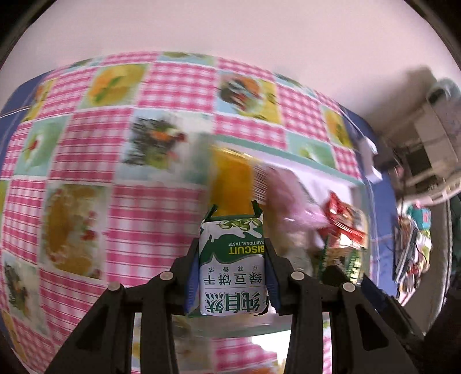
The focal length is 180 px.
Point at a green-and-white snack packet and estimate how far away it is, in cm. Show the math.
Location: (231, 247)
Opposite edges: (199, 259), (263, 257)
Apparent span = √((263 − 199)² + (259 − 257)²) = 64 px
Real span ≈ 3.7 cm
Distance from the camera = focal length × real span ÷ apparent span = 180 × 3.7 ÷ 64 = 10.4 cm
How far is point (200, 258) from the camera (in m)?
0.098
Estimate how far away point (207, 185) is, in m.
0.218
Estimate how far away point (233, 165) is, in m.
0.182
